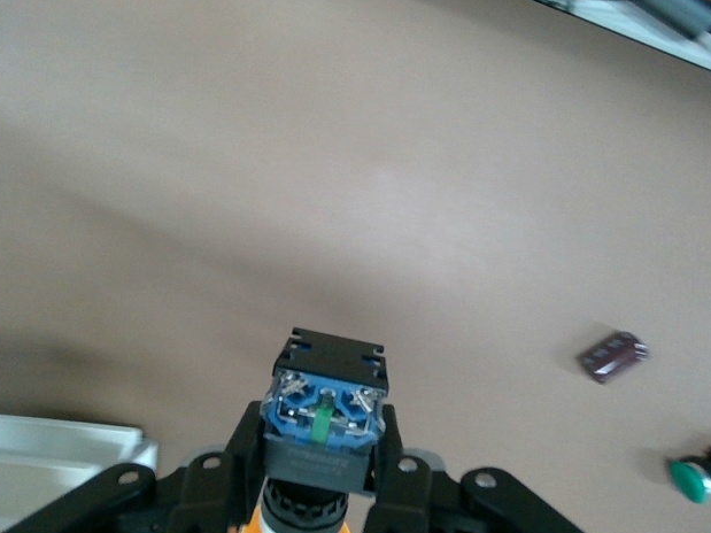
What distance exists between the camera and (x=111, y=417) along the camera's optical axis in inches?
18.50

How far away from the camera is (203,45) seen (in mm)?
440

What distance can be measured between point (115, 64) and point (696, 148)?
57.9 centimetres

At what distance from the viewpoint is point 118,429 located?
0.449 m

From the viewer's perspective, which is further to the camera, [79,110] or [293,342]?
[79,110]

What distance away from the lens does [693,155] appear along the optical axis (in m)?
0.426

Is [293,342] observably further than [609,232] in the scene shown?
No

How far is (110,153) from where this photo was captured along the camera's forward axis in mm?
451

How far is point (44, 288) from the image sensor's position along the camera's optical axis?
463mm

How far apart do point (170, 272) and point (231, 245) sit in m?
0.071

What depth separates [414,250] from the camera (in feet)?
1.457

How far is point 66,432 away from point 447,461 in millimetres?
387

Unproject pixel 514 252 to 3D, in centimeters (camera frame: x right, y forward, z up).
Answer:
(15.7, 43.9, 1.4)

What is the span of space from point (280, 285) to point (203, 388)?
137 millimetres

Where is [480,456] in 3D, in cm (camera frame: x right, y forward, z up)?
(12.9, 45.5, -19.5)

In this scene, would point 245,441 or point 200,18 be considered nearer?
point 245,441

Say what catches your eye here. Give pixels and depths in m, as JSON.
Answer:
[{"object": "blue contact block", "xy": [324, 419], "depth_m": 0.130}]

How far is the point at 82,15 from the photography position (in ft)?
1.456
